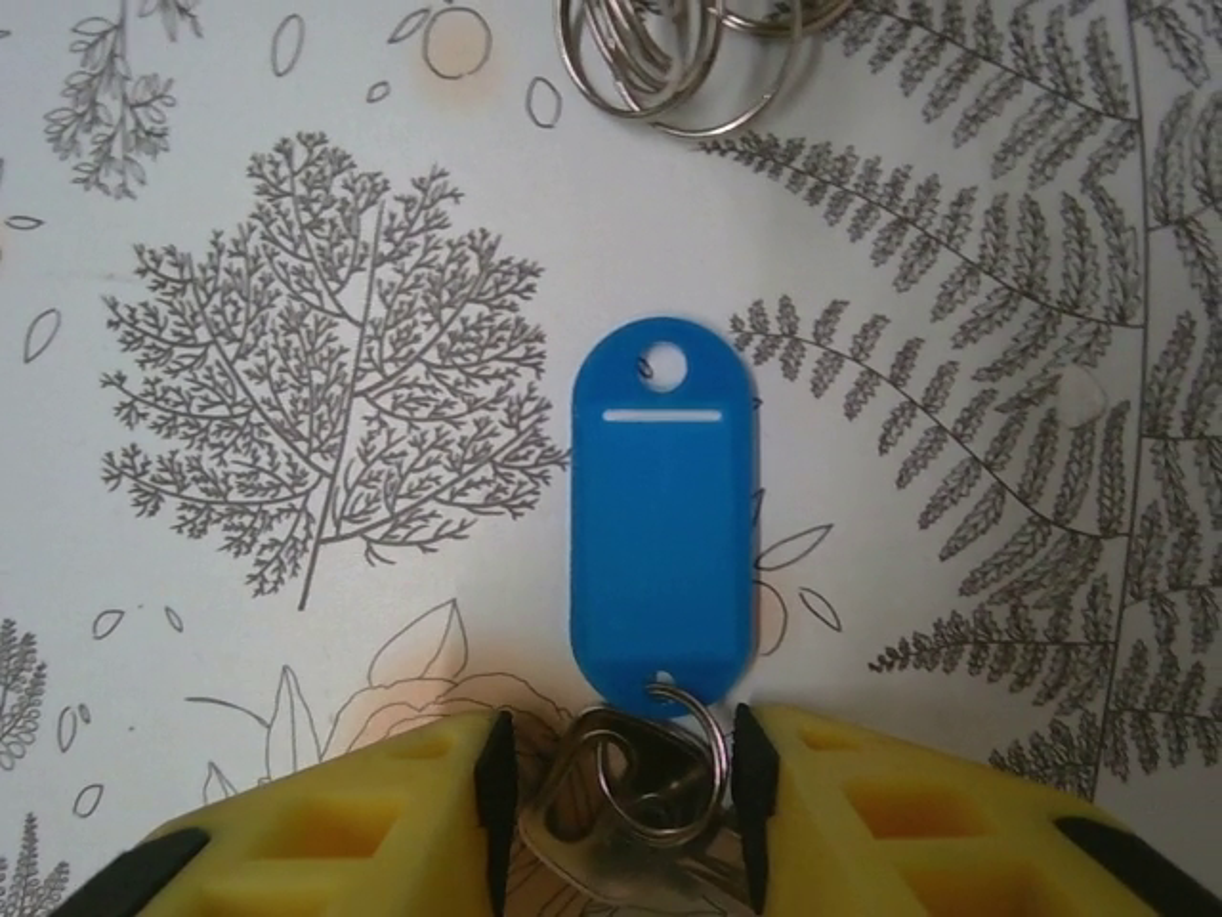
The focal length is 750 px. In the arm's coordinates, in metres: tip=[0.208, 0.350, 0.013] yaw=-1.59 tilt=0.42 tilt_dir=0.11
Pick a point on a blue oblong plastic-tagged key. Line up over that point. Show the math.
Blue oblong plastic-tagged key: at (657, 509)
Spot straight below the gripper: (626, 737)
Error right in the image ≈ 0.004 m
Error up in the image ≈ 0.029 m
Image right, in the arm's axes = (cos(yaw), sin(yaw)) = (cos(-1.59), sin(-1.59)) = (-0.019, -1.000)
Image up, in the arm's axes = (-sin(yaw), cos(yaw)) = (1.000, -0.019)
Move = error right · image right + error up · image up = 0.004 · (-0.019, -1.000) + 0.029 · (1.000, -0.019) = (0.029, -0.005) m
Target = tip + move = (0.208, 0.350) + (0.029, -0.005) = (0.237, 0.345) m
Distance to move = √(0.029² + (-0.005)²) = 0.029 m
Lined up to begin with (within 0.02 m)? 0.029 ≥ 0.02, so no
